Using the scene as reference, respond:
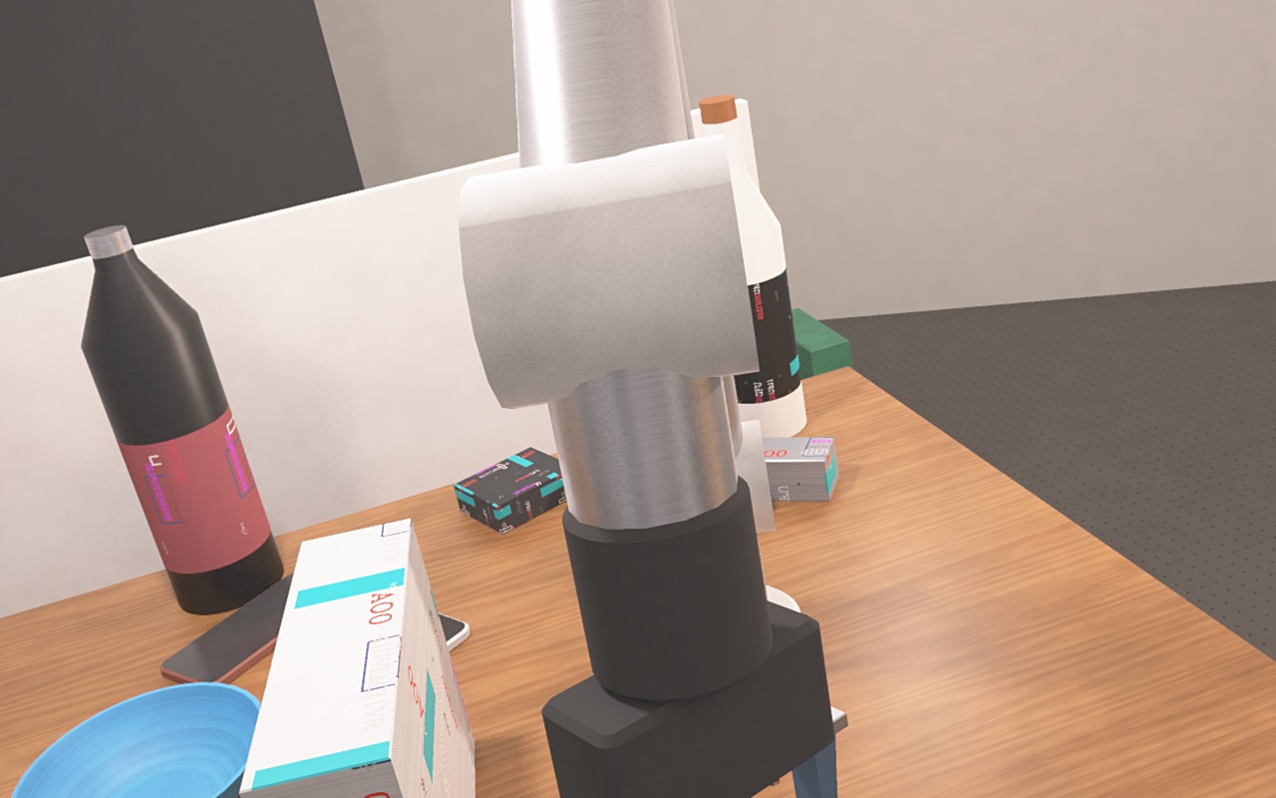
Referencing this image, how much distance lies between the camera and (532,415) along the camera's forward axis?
1.378 m

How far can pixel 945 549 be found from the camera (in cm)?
90.5

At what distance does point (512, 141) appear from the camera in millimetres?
3276

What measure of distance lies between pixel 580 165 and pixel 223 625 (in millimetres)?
730

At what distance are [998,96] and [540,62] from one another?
2802mm

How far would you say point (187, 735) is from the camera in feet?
2.734

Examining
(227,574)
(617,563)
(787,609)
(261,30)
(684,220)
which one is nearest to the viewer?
(684,220)

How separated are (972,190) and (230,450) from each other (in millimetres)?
2453

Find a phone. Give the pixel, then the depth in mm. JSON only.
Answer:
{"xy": [232, 640], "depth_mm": 947}

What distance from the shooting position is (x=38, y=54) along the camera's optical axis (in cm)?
183.6

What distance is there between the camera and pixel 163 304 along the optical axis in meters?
0.932

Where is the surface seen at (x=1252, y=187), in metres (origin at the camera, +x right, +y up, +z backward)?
(1.451, 0.500, -2.935)

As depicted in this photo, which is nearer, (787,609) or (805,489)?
(787,609)

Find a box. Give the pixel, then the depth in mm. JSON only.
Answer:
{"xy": [361, 680], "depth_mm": 587}

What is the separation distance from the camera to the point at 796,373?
3.625 ft

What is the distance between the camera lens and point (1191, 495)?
7.274 feet

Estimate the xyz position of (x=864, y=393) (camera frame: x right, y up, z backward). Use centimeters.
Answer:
(21.3, 0.5, -117.0)

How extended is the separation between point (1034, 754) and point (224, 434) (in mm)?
637

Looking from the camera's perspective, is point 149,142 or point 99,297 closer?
point 99,297
